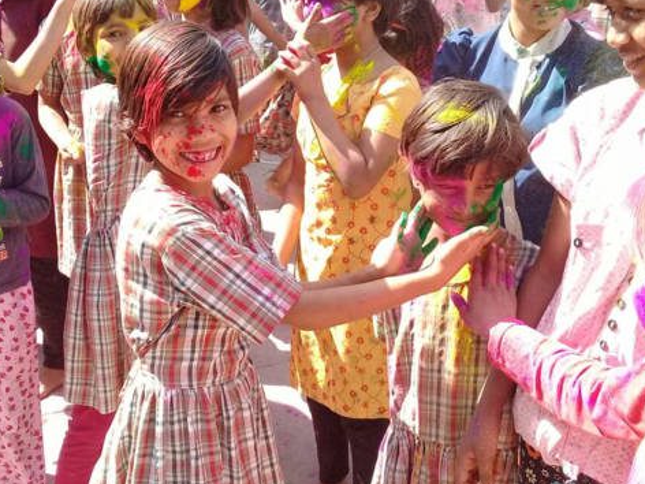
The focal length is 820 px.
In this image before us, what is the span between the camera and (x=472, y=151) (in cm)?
156

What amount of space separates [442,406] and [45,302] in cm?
215

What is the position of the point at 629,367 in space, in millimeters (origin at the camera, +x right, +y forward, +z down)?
(483, 1310, 196)

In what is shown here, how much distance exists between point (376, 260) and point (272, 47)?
3.48 meters

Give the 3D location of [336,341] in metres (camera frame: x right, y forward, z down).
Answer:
(0.04, 2.36, 0.28)

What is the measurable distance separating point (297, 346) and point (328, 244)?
1.17ft

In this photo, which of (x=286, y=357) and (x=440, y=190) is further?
(x=286, y=357)

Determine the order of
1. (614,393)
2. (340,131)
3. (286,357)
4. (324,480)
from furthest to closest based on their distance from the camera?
1. (286,357)
2. (324,480)
3. (340,131)
4. (614,393)

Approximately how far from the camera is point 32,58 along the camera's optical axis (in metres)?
2.78

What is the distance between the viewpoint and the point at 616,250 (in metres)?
1.37

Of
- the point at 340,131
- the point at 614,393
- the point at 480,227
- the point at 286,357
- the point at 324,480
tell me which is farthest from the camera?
the point at 286,357

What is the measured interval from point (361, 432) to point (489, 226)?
3.42 feet

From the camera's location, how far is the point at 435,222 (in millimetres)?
1683

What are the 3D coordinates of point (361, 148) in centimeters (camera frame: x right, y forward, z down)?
(10, 221, -25)

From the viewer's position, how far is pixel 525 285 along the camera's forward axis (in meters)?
1.61

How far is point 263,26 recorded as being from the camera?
401cm

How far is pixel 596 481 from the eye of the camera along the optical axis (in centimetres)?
146

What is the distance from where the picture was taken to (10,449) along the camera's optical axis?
248cm

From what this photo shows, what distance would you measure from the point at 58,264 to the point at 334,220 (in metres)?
1.41

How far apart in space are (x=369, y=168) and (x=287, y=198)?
43 cm

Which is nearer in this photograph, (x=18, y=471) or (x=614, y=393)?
(x=614, y=393)

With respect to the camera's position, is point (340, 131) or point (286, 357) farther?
point (286, 357)

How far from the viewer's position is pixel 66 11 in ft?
9.43
